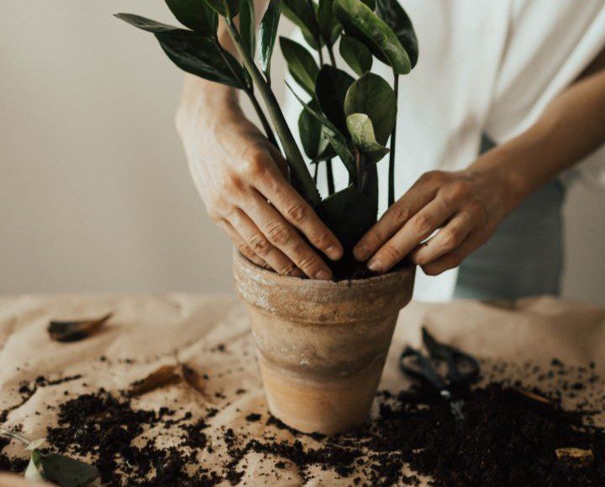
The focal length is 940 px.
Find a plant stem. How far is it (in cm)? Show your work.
Position in the image: (277, 123)
Edge pixels: (228, 18), (316, 205)
Apparent size = sqrt((316 - 228)^2 + (205 - 18)^2) = 207 px
Real size: about 16.8 cm
Distance from the camera = focal length * real size / apparent size = 940 * 16.8 / 207 = 76.3 cm
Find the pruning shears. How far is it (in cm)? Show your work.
Position in the image: (429, 372)
Edge pixels: (407, 346), (467, 387)
Apparent size = sqrt((467 - 407)^2 + (387 - 346)^2) = 73 px
Real size: about 7.2 cm
Distance from the camera = focal length * real size / apparent size = 940 * 7.2 / 73 = 92.7 cm
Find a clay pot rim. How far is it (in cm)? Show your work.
Position in the image: (323, 284)
Edge pixels: (234, 257), (412, 272)
Apparent size = sqrt((412 - 234)^2 + (272 - 257)^2) = 179 px
Real size: about 14.5 cm
Distance from the camera = focal length * real size / apparent size = 940 * 14.5 / 179 = 76.1 cm
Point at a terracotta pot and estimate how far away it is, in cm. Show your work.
Position in the image: (321, 342)
Edge pixels: (307, 280), (339, 431)
Apparent size = sqrt((339 - 307)^2 + (431 - 280)^2) = 154 px
Real size: about 13.1 cm
Distance from the camera = focal length * real size / apparent size = 940 * 13.1 / 154 = 80.0 cm
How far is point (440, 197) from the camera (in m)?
0.785
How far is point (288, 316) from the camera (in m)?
0.772
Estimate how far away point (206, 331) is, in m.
1.019
